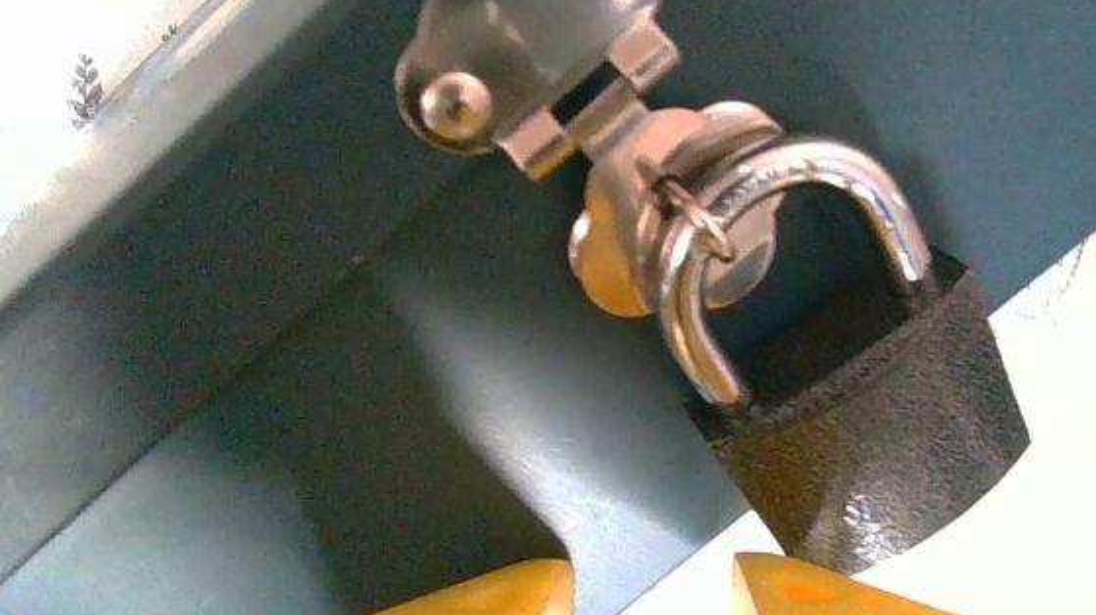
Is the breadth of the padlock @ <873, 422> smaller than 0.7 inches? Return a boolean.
False

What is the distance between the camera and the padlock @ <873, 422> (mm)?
78 millimeters

